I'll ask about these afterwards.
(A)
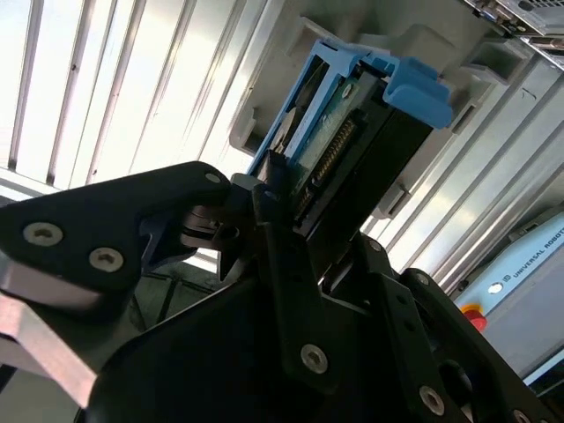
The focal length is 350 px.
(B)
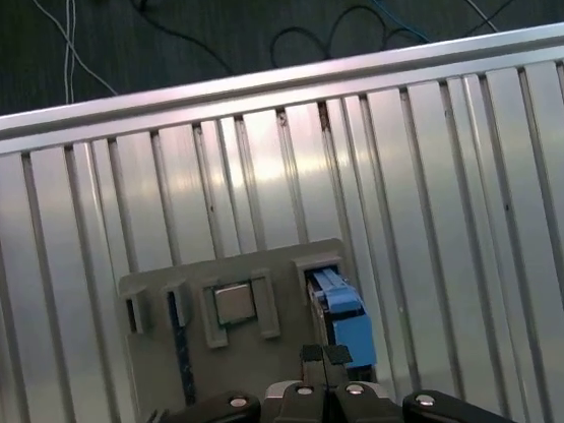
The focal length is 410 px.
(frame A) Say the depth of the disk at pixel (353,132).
approximately 11 cm

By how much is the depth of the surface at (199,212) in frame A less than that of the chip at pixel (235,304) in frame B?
25 cm

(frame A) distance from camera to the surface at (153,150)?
approximately 38 cm

